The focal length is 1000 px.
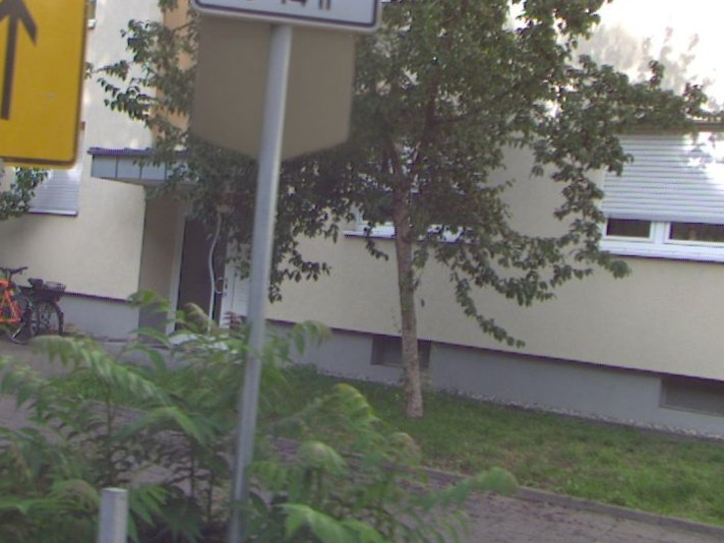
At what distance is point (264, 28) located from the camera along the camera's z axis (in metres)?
3.11

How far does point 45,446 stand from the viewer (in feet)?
22.7

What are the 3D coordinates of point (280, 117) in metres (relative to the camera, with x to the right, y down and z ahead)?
(-0.26, -0.45, 3.07)

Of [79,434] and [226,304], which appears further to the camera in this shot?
[226,304]

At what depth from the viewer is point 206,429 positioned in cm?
849

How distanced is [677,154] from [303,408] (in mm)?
4876

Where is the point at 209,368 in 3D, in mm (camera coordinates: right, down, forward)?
(-1785, 1094, 11542)

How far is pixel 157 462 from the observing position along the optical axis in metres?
6.93

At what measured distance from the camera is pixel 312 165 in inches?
135

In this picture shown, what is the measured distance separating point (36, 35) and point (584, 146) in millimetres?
4908

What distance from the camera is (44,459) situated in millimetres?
6726

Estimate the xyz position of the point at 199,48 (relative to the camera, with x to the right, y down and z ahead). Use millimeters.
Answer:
(-497, -650, 3038)

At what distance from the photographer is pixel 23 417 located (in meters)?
8.10

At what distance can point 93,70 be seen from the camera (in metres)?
2.74

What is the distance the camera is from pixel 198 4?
3.04m

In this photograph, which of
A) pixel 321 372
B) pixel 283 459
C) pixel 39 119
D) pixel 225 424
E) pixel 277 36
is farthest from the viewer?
pixel 321 372

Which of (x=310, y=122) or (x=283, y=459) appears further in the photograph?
(x=283, y=459)

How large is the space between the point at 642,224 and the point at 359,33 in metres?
8.86

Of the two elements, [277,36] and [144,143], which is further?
[144,143]

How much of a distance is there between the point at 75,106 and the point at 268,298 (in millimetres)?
10555

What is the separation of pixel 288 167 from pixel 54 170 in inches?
33.5

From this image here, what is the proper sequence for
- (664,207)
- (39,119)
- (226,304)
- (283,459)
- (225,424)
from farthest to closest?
(226,304), (664,207), (225,424), (283,459), (39,119)

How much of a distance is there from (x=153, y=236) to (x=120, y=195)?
0.78 meters
